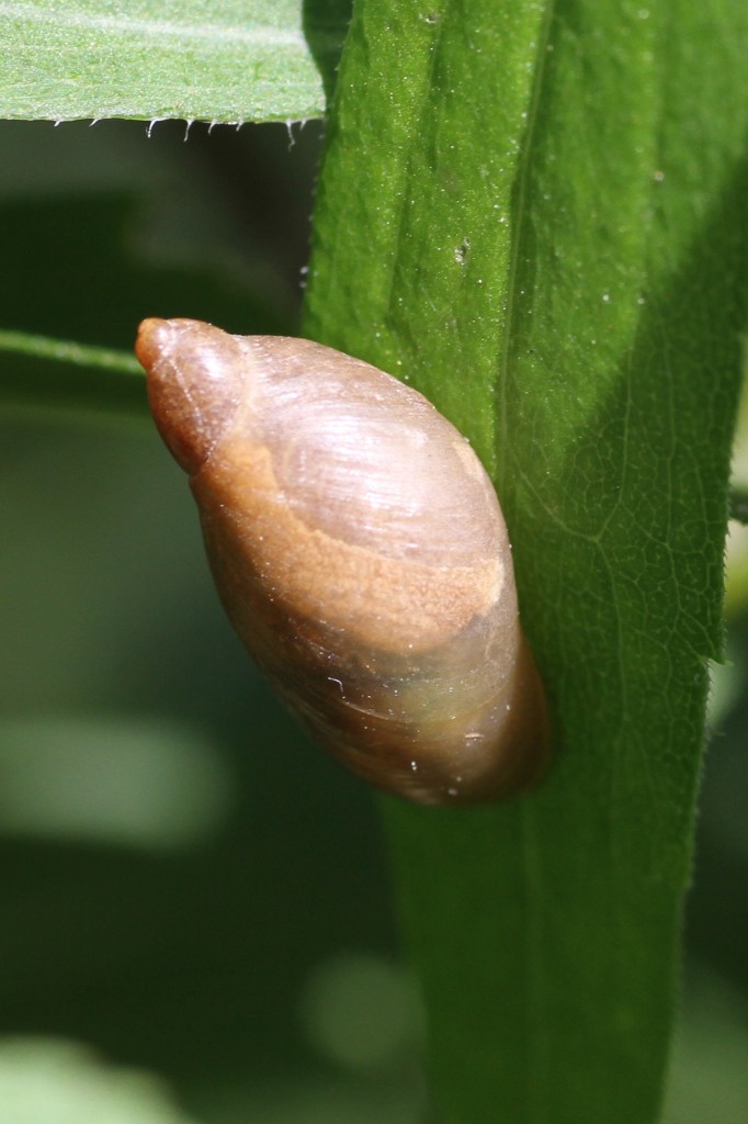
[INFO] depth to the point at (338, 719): 2 inches
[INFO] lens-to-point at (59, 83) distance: 2 inches
